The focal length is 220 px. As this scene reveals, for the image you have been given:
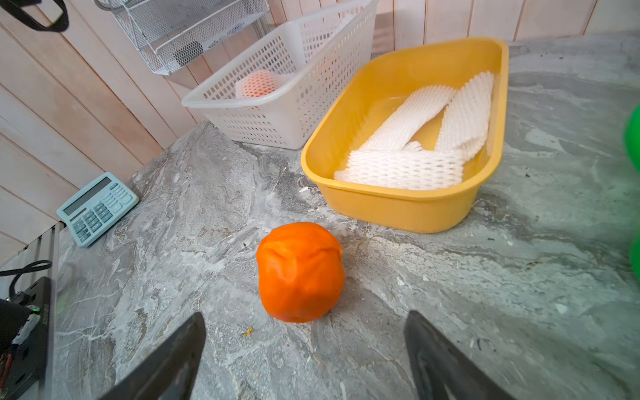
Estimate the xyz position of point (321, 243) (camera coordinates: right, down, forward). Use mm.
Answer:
(11, 32, 165)

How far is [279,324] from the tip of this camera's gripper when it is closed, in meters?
0.12

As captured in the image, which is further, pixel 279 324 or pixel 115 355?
pixel 115 355

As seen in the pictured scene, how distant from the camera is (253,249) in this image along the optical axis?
0.27 meters

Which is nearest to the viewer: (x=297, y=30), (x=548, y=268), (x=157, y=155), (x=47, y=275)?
(x=548, y=268)

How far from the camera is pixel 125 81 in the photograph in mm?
530

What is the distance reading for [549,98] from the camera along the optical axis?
0.25 m

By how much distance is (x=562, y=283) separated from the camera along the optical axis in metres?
0.15

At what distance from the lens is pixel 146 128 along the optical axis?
0.58 metres

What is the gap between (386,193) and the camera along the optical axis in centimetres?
16.6

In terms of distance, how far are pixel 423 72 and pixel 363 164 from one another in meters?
0.19

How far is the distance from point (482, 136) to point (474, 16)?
1.155 ft

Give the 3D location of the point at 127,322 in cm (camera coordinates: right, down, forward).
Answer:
(-21.2, 13.9, 26.4)

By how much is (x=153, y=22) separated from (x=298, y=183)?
0.49 meters

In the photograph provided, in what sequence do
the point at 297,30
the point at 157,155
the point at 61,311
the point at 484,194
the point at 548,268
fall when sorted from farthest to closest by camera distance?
the point at 157,155 → the point at 297,30 → the point at 61,311 → the point at 484,194 → the point at 548,268

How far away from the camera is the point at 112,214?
43.2cm

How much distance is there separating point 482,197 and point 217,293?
0.923ft

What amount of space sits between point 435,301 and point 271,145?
1.024ft

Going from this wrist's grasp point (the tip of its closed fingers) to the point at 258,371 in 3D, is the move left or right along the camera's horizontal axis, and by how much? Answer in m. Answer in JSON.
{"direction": "left", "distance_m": 0.040}

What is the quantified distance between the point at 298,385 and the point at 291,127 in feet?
0.89

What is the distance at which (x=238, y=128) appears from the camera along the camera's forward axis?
39.1cm

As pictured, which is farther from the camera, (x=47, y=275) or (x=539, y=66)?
(x=47, y=275)

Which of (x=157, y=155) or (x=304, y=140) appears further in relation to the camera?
(x=157, y=155)

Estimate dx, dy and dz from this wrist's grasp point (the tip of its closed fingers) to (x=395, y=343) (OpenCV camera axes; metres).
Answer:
(0.063, 0.048, 0.065)

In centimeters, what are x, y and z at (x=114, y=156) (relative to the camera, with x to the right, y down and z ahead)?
(-48.2, -9.4, 55.9)

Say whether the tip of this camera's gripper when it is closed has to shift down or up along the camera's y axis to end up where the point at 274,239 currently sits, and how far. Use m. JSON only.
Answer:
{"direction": "up", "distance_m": 0.020}

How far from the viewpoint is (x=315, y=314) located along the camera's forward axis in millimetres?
160
